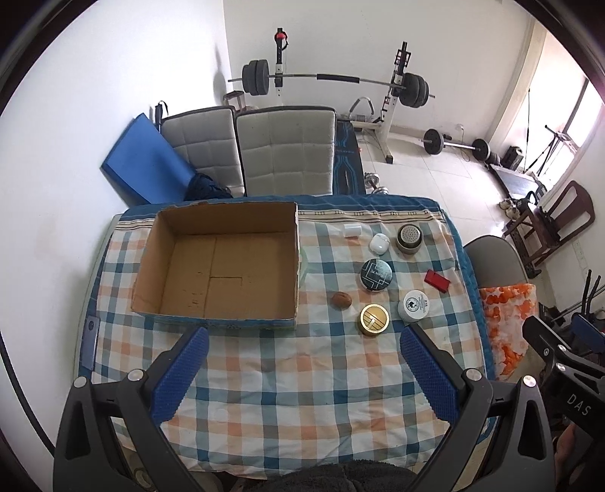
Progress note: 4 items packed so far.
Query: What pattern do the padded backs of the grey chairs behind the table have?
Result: They have a stitched grid of quilted squares.
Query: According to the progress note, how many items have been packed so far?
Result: 4 items
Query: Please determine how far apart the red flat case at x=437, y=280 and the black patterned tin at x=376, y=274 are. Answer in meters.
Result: About 0.173 m, straight-line.
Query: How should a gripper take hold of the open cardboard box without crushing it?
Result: Grip one wall gently by its rim.
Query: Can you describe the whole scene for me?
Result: A table covered with a plaid cloth holds an open cardboard box and a scatter of small items, including round containers and a red object. Two dark gripper arms with blue pads reach in from the near side. Behind the table are grey chairs and a white-walled room with barbells and other exercise gear.
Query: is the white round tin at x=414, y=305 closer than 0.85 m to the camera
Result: yes
